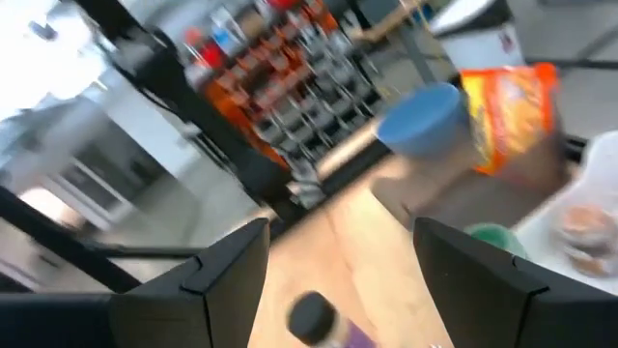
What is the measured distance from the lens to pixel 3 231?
4.342 m

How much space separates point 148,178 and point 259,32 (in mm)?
3953

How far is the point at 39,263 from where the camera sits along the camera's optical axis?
460.2cm

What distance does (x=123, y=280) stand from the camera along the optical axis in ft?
2.060

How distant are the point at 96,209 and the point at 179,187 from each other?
4.211 feet

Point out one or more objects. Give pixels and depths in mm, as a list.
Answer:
- orange packet (507, 101): 335 mm

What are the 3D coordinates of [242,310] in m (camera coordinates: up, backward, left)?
(-0.034, -0.079, 0.017)

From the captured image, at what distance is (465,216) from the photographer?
0.316 m

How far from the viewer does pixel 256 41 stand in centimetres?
203.1

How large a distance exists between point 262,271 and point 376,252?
1.240 feet

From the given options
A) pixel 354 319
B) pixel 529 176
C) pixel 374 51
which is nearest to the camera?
pixel 529 176

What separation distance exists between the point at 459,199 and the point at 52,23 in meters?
5.029

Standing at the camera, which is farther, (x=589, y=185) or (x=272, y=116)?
(x=272, y=116)

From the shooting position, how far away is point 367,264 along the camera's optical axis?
0.443m

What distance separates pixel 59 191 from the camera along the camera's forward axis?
15.385ft

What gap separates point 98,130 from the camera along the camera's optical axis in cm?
470.4

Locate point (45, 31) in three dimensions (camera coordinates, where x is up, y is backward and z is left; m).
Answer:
(1.731, -3.699, 3.169)

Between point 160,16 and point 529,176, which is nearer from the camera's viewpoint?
point 529,176
